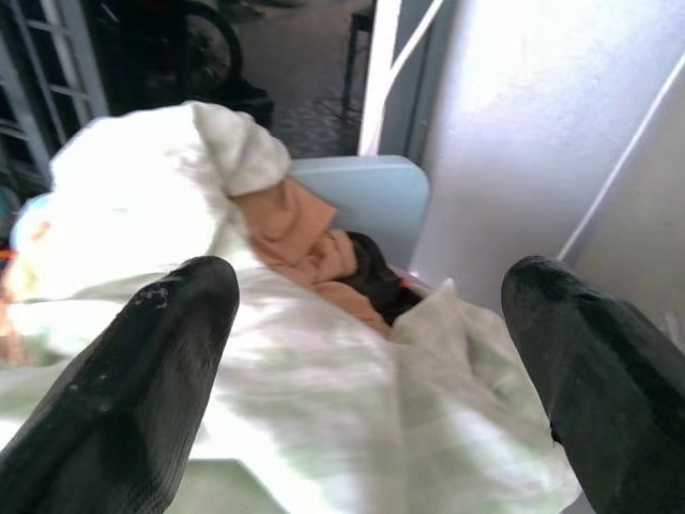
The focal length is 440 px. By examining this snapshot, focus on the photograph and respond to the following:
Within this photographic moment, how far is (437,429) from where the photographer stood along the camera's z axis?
0.16 meters

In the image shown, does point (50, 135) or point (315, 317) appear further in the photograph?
point (50, 135)

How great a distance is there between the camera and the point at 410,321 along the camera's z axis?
25.2 cm

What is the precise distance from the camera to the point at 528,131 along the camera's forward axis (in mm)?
729

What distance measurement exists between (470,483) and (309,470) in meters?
0.06

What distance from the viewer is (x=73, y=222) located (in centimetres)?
24.5

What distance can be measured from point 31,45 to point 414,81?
0.79 m

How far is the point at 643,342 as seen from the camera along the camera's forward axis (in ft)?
0.21

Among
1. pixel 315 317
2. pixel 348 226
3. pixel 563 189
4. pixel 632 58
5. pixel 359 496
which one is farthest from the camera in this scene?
pixel 563 189

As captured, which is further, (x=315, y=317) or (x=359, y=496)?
(x=315, y=317)

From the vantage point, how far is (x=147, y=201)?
0.26m

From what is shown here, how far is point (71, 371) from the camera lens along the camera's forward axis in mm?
62

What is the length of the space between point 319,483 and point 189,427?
61 mm

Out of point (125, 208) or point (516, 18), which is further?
point (516, 18)

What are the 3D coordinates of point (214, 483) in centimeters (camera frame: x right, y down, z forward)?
(-4.1, 6.9, 13.0)

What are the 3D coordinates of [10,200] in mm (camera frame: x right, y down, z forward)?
(-827, -131, 1050)

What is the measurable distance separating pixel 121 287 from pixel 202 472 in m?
0.12

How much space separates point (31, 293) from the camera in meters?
0.25

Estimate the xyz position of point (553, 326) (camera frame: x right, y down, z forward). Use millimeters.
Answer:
(38, 13, 80)

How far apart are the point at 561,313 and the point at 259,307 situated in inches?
5.45

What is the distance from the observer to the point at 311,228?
1.190ft

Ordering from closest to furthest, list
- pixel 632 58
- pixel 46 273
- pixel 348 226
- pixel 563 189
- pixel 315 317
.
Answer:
1. pixel 315 317
2. pixel 46 273
3. pixel 348 226
4. pixel 632 58
5. pixel 563 189

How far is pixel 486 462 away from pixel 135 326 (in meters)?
0.14
